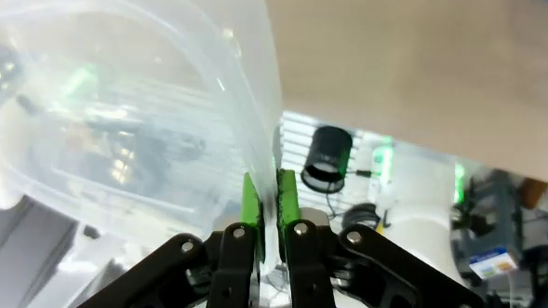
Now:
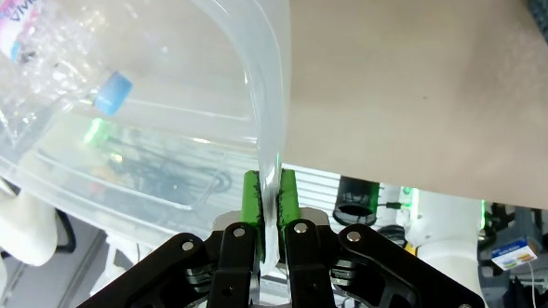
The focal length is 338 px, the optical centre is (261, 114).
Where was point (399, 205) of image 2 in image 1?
[370, 173]
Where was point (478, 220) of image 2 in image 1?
[452, 192]
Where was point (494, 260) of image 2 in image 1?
[472, 266]
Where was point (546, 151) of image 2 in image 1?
[517, 98]
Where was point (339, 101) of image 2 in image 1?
[303, 26]
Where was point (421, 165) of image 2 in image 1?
[386, 104]
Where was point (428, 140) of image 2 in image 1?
[392, 74]
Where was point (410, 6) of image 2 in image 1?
out of view
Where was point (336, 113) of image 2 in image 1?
[300, 40]
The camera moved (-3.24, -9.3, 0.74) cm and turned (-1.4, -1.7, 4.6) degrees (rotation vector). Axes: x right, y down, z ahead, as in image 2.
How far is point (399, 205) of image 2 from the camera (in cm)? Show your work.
Same point in image 1: (370, 173)
Lens distortion: too large to triangulate
Depth by eye ~ 57.0 cm
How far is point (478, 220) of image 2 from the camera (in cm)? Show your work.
Same point in image 1: (452, 192)
Lens distortion: too large to triangulate
Depth by eye ~ 47.6 cm
